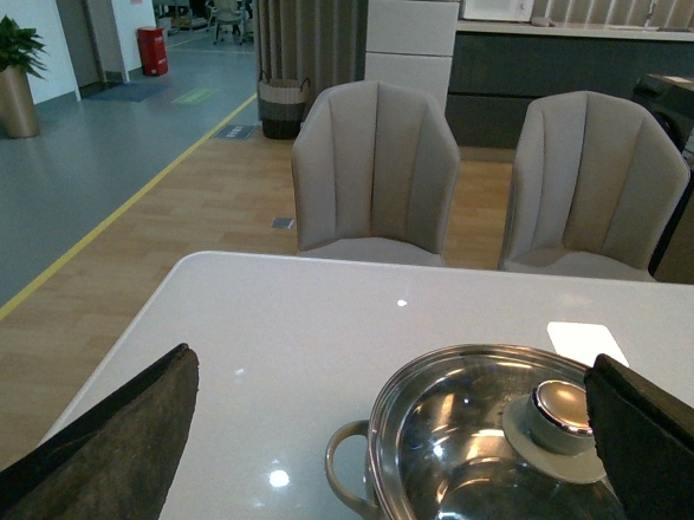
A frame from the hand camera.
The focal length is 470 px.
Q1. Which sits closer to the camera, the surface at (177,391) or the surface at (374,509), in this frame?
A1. the surface at (177,391)

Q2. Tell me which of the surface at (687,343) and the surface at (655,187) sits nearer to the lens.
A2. the surface at (687,343)

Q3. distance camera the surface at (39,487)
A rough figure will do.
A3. 6 centimeters

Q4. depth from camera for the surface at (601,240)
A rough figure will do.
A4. 148 centimeters

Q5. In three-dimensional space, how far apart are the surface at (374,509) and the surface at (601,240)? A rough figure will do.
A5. 142 centimeters

